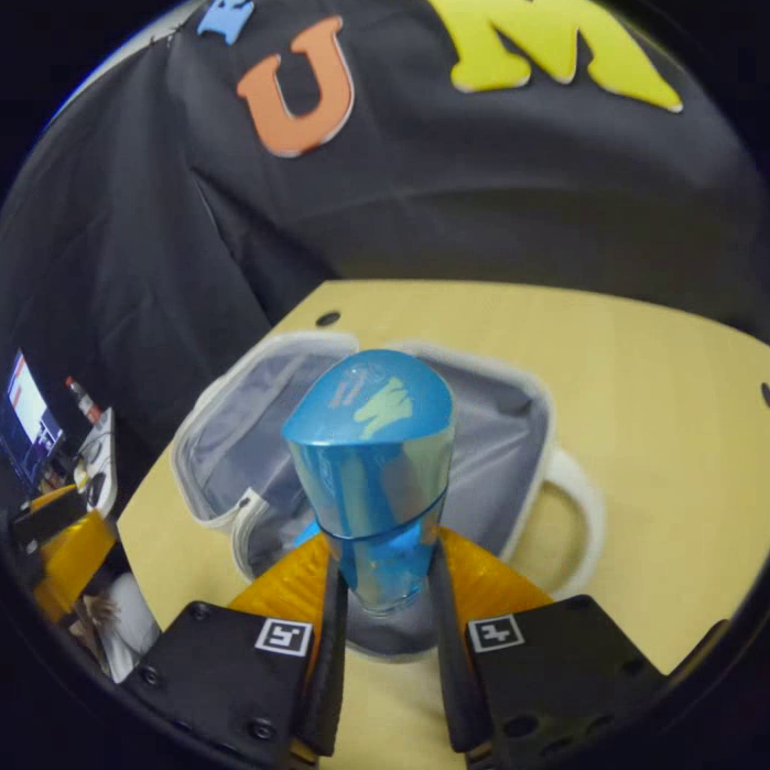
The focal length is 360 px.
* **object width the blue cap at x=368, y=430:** 39 millimetres
